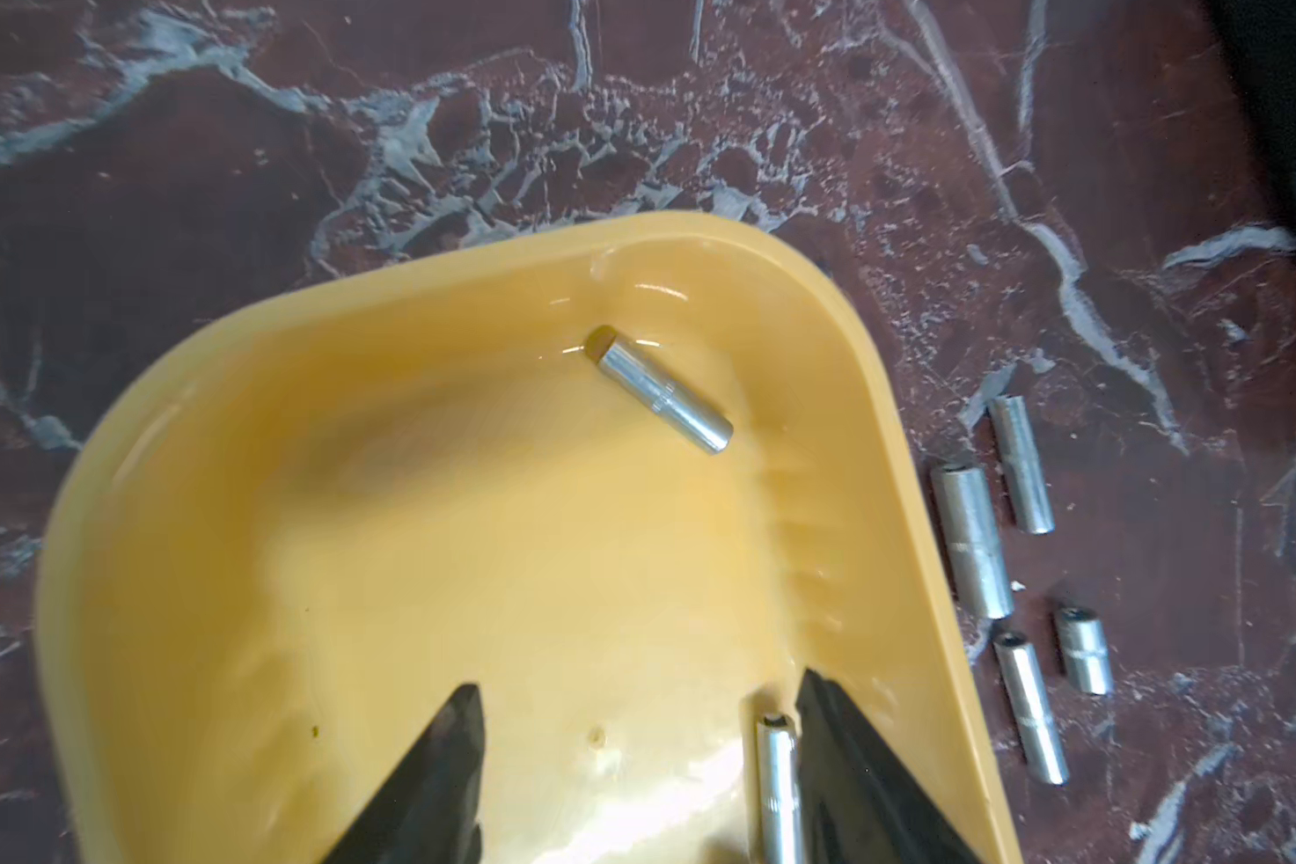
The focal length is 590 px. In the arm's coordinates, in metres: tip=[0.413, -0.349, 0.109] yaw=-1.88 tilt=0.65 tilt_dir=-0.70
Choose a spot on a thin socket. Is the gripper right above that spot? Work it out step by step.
Thin socket: at (673, 401)
Going straight down, the gripper lands at: (567, 588)
Gap right in the picture ≈ 0.031 m
Gap up in the picture ≈ 0.052 m
Picture right, in the arm's axes = (cos(yaw), sin(yaw)) = (cos(-1.88), sin(-1.88)) = (-0.304, -0.953)
Picture up, in the arm's axes = (-sin(yaw), cos(yaw)) = (0.953, -0.304)
Move = gap right · picture right + gap up · picture up = 0.031 · (-0.304, -0.953) + 0.052 · (0.953, -0.304) = (0.040, -0.045) m
Target = tip + move = (0.413, -0.349) + (0.040, -0.045) = (0.453, -0.394) m
Distance to move = √(0.040² + (-0.045)²) = 0.060 m
Lined up (within 0.02 m)? 0.060 ≥ 0.02, so no
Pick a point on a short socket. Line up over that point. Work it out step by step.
Short socket: at (1083, 647)
Going straight down, the gripper lands at: (567, 588)
Gap right in the picture ≈ 0.186 m
Gap up in the picture ≈ -0.029 m
Picture right, in the arm's axes = (cos(yaw), sin(yaw)) = (cos(-1.88), sin(-1.88)) = (-0.304, -0.953)
Picture up, in the arm's axes = (-sin(yaw), cos(yaw)) = (0.953, -0.304)
Move = gap right · picture right + gap up · picture up = 0.186 · (-0.304, -0.953) + (-0.029) · (0.953, -0.304) = (-0.084, -0.168) m
Target = tip + move = (0.413, -0.349) + (-0.084, -0.168) = (0.329, -0.517) m
Distance to move = √((-0.084)² + (-0.168)²) = 0.188 m
Lined up already (within 0.02 m)? 0.188 ≥ 0.02, so no
